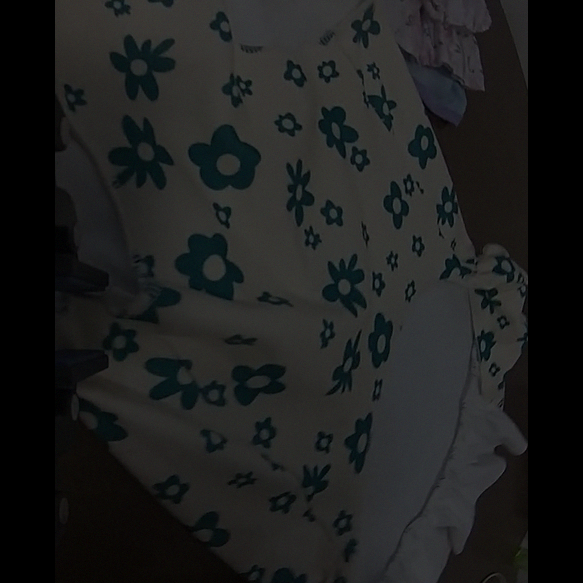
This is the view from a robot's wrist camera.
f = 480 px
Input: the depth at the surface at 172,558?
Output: 7.6 inches.
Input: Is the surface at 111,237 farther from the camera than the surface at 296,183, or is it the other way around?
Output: The surface at 296,183.
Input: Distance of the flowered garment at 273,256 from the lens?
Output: 8.2 inches.
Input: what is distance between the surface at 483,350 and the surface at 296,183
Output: 10.5 inches.
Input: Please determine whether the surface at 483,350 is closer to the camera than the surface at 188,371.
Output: No.
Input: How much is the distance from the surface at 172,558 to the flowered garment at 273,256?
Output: 5.8 inches.
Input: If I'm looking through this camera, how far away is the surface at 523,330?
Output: 15.5 inches.
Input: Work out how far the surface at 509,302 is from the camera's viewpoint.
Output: 14.6 inches.
